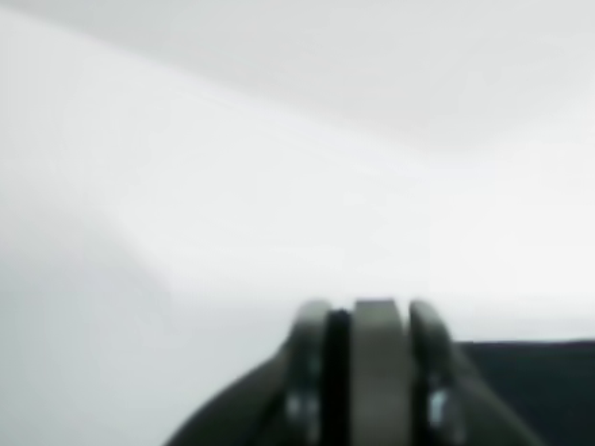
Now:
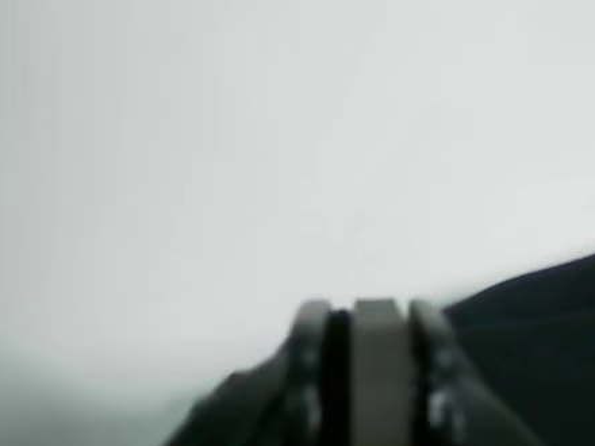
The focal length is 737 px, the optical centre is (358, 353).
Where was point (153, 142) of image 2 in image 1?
out of view
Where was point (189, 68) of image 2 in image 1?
hidden
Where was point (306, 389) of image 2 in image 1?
on the gripper
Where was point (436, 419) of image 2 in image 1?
on the gripper
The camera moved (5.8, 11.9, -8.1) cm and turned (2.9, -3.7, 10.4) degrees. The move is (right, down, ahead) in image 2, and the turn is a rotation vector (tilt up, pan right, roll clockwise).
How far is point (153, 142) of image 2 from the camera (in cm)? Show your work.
Same point in image 1: out of view, so can't triangulate
Depth by eye ~ 25.2 cm
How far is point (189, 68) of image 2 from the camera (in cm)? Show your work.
Same point in image 1: hidden, so can't triangulate
Depth by eye ~ 25.6 cm
